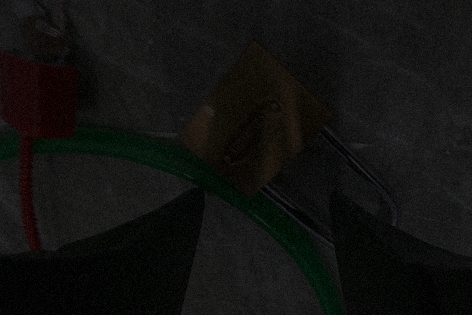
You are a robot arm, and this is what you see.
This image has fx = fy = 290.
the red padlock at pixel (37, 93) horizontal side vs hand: left
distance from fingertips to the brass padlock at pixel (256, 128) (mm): 43
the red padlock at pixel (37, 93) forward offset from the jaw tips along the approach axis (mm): 13
